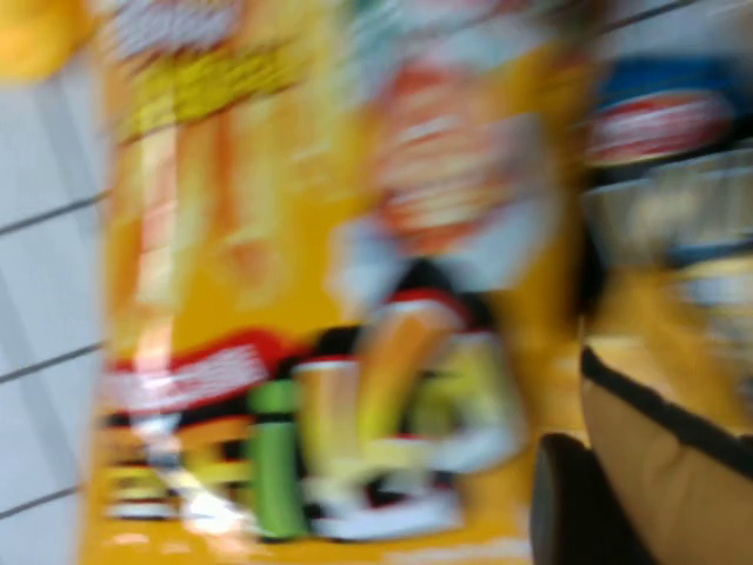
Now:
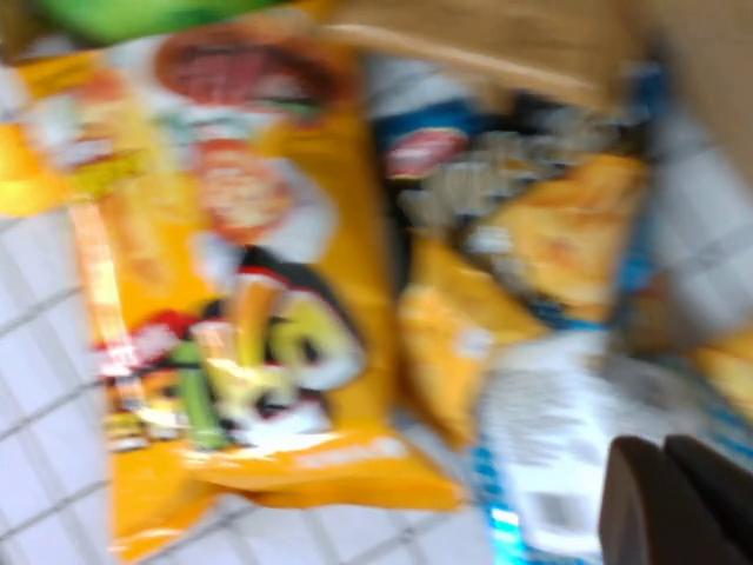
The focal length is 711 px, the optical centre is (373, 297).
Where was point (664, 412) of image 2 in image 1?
out of view
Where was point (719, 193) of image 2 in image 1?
out of view
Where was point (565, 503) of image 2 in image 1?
out of view
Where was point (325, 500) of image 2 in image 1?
out of view
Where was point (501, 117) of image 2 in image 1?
out of view
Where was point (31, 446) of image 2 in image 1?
out of view
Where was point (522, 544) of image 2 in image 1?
out of view
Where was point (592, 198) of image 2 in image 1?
out of view
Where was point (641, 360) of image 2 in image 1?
out of view
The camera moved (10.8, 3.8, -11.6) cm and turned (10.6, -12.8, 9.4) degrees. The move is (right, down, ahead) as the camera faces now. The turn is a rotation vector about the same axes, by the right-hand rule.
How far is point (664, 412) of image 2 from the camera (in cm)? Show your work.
Same point in image 1: out of view, so can't triangulate
Depth by eye ~ 30.2 cm
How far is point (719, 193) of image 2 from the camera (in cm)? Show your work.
Same point in image 1: out of view, so can't triangulate
Depth by eye ~ 35.3 cm
